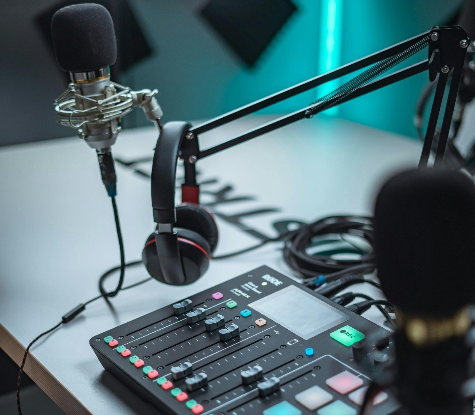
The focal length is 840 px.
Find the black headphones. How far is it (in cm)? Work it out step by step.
Pixel: (177, 223)
Edges: (167, 122), (182, 285)
Apparent size = sqrt((182 - 167)**2 + (285 - 122)**2) = 164 px
Real size ~ 17.9 cm
Distance = focal length * real size / apparent size = 840 * 17.9 / 164 = 91.7 cm
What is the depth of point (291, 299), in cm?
91.6
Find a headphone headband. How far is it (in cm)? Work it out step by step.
Pixel: (167, 170)
Edges: (160, 222), (173, 121)
Apparent size = sqrt((173 - 160)**2 + (222 - 121)**2) = 102 px
Real size ~ 10.8 cm
Distance = focal length * real size / apparent size = 840 * 10.8 / 102 = 88.9 cm
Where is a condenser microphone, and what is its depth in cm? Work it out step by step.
Pixel: (94, 83)
Edges: (75, 4), (114, 195)
Apparent size = sqrt((114 - 75)**2 + (195 - 4)**2) = 195 px
Real size ~ 21.0 cm
Distance = focal length * real size / apparent size = 840 * 21.0 / 195 = 90.5 cm
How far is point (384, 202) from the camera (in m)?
0.597
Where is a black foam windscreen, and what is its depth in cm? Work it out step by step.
Pixel: (83, 37)
Edges: (74, 5), (93, 69)
Apparent size = sqrt((93 - 74)**2 + (69 - 5)**2) = 67 px
Real size ~ 7.2 cm
Distance = focal length * real size / apparent size = 840 * 7.2 / 67 = 90.3 cm
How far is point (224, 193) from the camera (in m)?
1.370
